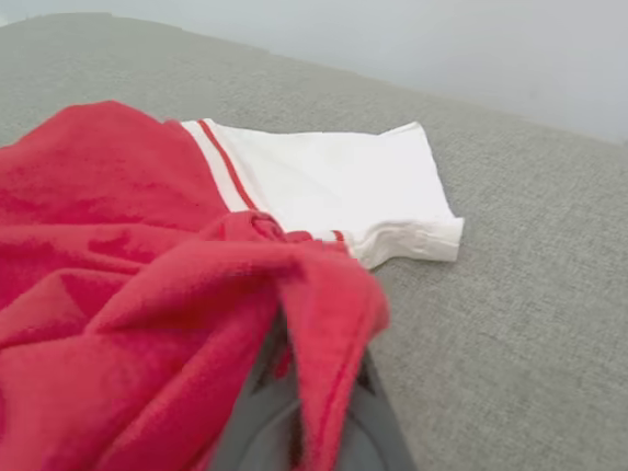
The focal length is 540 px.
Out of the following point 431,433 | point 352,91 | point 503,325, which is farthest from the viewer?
point 352,91

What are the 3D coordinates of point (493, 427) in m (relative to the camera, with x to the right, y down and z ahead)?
(0.055, 0.059, 0.163)

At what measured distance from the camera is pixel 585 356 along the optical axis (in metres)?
0.182

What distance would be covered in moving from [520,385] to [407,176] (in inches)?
4.37

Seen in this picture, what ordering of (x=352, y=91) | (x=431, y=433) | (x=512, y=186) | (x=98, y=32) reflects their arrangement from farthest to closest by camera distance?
1. (x=98, y=32)
2. (x=352, y=91)
3. (x=512, y=186)
4. (x=431, y=433)

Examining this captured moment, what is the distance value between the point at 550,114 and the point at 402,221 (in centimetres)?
36.4

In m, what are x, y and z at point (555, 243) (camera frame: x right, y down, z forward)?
(0.102, 0.004, 0.227)

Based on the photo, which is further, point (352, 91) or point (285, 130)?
point (352, 91)

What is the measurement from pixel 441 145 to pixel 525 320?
0.126m

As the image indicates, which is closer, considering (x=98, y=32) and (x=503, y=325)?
(x=503, y=325)

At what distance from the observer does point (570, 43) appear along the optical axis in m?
0.457

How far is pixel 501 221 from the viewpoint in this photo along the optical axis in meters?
0.237

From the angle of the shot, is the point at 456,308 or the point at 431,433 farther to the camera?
the point at 456,308

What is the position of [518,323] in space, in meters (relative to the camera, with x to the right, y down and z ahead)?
(0.074, 0.032, 0.193)

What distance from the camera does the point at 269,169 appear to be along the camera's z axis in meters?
0.248

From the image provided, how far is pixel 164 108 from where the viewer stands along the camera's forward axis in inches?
12.72

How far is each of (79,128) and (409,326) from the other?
0.153 m

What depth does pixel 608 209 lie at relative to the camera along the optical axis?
247 millimetres

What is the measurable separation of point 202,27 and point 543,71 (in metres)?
0.446

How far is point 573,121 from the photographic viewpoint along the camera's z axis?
49.4 cm

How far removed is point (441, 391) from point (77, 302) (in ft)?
0.374

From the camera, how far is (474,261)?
0.218m

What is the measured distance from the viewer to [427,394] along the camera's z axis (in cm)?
17.2
